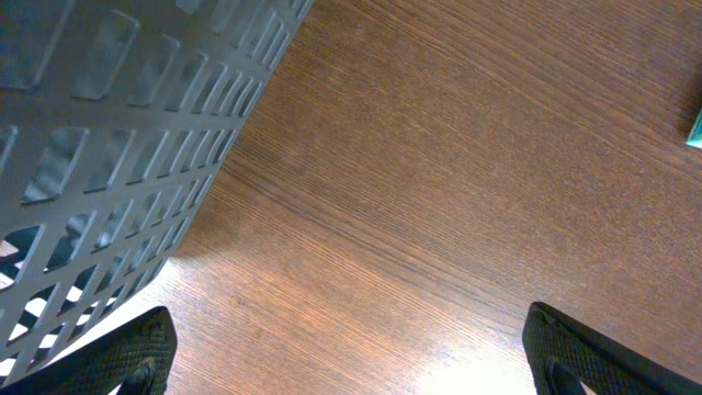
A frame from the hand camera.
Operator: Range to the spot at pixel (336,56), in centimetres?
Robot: 28 centimetres
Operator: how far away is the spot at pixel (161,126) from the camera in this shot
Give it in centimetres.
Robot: 15 centimetres
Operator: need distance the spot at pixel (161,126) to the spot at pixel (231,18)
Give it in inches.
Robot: 2 inches
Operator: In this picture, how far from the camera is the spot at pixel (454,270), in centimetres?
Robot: 29 centimetres
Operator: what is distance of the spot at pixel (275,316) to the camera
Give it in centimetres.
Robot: 31 centimetres
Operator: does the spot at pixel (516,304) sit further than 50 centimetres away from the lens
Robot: no
